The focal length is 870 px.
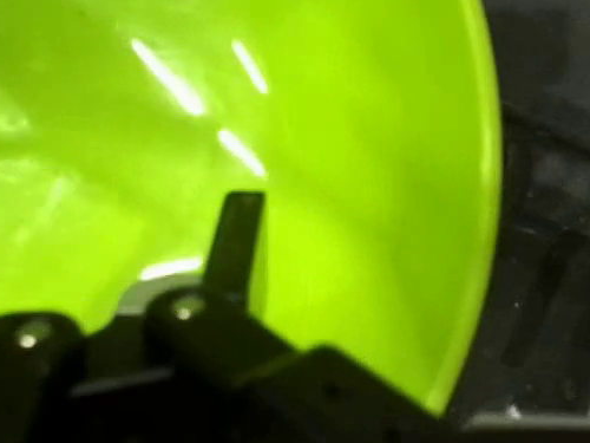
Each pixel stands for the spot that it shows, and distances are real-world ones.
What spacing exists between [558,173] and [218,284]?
178 millimetres

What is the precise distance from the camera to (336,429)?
0.088 meters

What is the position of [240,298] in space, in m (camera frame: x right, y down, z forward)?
(-0.008, 0.011, 0.126)

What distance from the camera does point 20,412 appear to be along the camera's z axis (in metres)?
0.097

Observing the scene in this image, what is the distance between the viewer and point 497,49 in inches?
13.50

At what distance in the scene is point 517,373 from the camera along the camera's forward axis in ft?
1.088

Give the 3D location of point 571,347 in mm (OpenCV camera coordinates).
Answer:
(104, 47, 324)

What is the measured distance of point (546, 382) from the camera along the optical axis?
330 millimetres

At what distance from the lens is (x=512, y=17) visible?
13.45 inches

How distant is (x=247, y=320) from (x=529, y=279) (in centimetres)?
22.7

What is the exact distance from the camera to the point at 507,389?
333 mm

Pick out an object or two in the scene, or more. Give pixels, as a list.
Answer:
- bright green bowl [346,70]

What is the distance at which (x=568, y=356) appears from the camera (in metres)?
0.325
